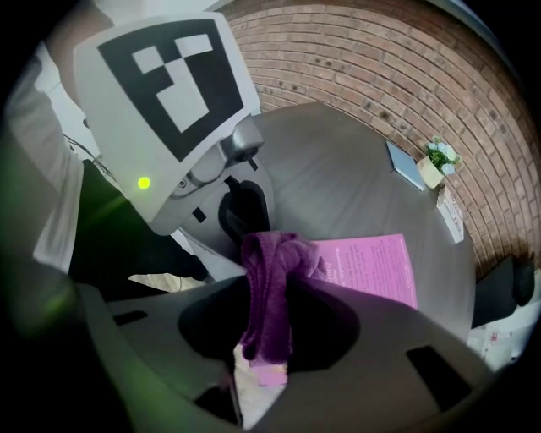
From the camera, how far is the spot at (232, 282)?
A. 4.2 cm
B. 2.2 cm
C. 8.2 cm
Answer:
C
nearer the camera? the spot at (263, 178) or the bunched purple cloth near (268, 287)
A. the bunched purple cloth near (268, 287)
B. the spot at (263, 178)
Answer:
A
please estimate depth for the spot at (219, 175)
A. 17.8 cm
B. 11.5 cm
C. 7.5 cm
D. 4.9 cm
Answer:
C
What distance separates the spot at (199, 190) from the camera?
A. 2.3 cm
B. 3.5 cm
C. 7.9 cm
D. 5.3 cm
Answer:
C
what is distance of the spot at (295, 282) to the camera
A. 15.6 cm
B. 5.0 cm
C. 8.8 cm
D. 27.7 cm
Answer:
C
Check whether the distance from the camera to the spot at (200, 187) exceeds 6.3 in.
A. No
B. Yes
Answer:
A
